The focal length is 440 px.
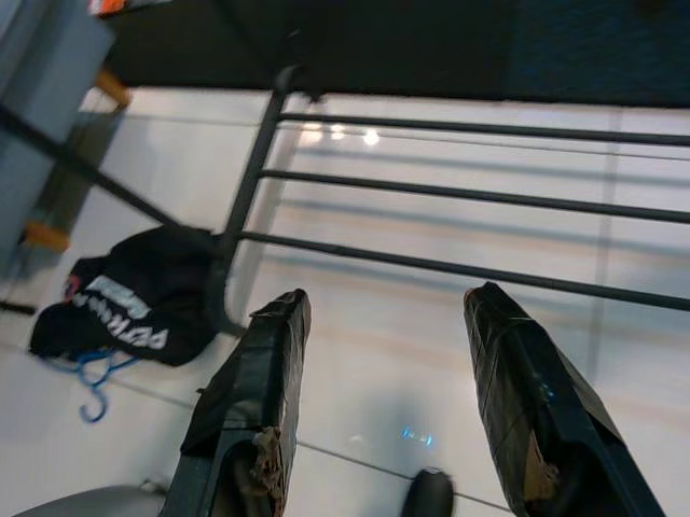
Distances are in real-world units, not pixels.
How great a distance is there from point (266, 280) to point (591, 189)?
55.6 cm

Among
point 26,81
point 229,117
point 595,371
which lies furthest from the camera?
point 229,117

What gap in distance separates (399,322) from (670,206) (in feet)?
1.438

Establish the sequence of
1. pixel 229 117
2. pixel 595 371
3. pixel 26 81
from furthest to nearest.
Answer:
pixel 229 117 > pixel 26 81 > pixel 595 371

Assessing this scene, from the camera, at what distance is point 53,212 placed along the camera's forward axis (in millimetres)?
948

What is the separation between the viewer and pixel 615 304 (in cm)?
61.7

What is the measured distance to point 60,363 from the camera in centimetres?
84.6

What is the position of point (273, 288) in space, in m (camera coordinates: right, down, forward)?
(-0.123, 0.058, 0.766)

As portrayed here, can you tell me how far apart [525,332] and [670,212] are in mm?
580

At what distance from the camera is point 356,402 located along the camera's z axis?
0.672m

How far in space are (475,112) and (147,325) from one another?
0.695 meters

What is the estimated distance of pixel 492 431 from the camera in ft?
0.279

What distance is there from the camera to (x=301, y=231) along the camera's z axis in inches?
30.84

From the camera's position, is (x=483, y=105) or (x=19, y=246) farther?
(x=19, y=246)

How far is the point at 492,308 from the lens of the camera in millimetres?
91

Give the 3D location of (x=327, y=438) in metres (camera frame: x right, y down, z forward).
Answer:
(-0.024, 0.285, 0.669)

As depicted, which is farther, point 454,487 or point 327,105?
point 327,105

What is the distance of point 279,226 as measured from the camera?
0.797 meters

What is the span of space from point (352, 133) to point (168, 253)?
40.4cm

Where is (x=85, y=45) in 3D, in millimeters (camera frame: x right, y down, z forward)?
(-485, -397, 811)

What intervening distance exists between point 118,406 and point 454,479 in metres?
0.600

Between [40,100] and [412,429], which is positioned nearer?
[412,429]

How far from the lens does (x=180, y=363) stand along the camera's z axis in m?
0.753
